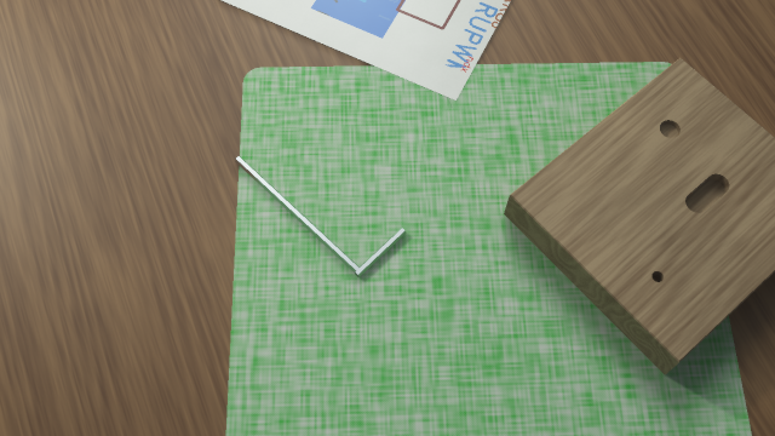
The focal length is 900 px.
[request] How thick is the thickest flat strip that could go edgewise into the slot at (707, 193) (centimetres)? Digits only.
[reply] 1
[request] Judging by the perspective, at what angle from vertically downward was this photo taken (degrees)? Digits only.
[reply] 25
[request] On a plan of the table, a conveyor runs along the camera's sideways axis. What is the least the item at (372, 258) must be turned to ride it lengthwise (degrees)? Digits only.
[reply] 44
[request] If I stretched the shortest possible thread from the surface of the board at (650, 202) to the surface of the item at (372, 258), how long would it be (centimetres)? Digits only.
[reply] 4
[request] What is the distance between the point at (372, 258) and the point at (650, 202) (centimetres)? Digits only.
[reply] 12
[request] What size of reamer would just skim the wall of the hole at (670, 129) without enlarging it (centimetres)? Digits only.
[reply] 1
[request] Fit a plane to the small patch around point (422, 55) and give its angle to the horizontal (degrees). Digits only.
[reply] 0
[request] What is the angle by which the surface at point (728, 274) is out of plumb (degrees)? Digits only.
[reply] 90
